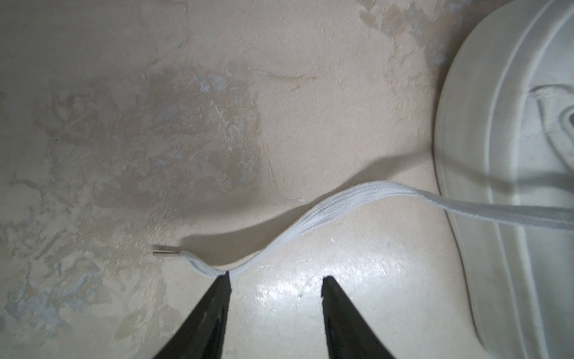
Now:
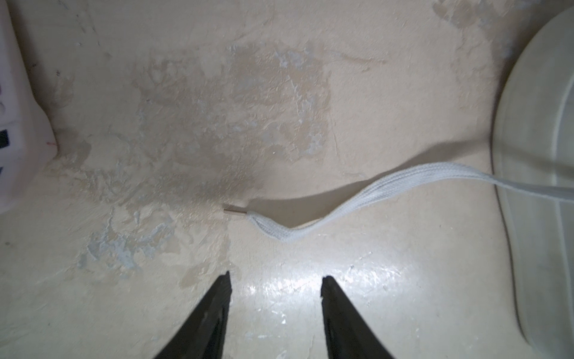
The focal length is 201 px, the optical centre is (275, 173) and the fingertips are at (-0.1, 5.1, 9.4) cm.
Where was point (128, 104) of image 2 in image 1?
[33, 146]
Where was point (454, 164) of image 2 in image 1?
[392, 183]
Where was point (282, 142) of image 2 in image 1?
[213, 172]
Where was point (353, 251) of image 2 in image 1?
[300, 280]
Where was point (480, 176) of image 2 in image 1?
[418, 194]
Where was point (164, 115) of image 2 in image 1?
[76, 155]
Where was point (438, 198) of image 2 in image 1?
[384, 215]
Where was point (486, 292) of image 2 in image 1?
[442, 305]
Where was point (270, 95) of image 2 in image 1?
[193, 124]
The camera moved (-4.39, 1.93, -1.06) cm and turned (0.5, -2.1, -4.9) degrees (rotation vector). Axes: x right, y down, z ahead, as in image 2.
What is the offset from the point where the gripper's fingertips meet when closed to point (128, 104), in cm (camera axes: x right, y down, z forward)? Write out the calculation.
Match in image 1: (33, 146)
Lens distortion: small
With the camera's turn undone = (33, 146) rotated by (-0.5, 2.1, 4.9) degrees = (54, 129)
Shift in x = 54 - 128 = -74 px
Pixels from centre = 54 - 275 = -221 px
Depth = (focal length * move right - pixels from centre * move ahead) / shift = (201 * (-4.39) - (-221) * (-1.06)) / (-74) = (-882.39 - 234.26) / (-74) = -1116.65 / (-74) = 15.1 cm
Right of the camera ~ -11.0 cm
Down from the camera ~ -4.9 cm
From the fingertips = (right, down, depth) - fingertips = (-11.0, -4.9, 15.1) - (-0.1, 5.1, 9.4) = (-10.9, -10.0, 5.7) cm
Is that point where the fingertips would close? no
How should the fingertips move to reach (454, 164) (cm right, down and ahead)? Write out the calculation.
Match in image 1: (392, 183)
Lens distortion: small
With the camera's turn undone = (392, 183) rotated by (-0.5, 2.1, 4.9) degrees = (401, 196)
Shift in x = 401 - 454 = -53 px
Pixels from centre = 401 - 275 = 126 px
Depth = (focal length * move right - pixels from centre * move ahead) / shift = (201 * (-4.39) - 126 * (-1.06)) / (-53) = (-882.39 - (-133.56)) / (-53) = -748.83 / (-53) = 14.1 cm
Right of the camera = (x - centre x) * depth / focal length = (454 - 275) * 14.1 / 201 = 12.6 cm
Down from the camera = (y - centre y) * depth / focal length = (164 - 173) * 14.1 / 201 = -0.6 cm
From the fingertips = (right, down, depth) - fingertips = (12.6, -0.6, 14.1) - (-0.1, 5.1, 9.4) = (12.7, -5.7, 4.7) cm
Is that point where the fingertips would close? no
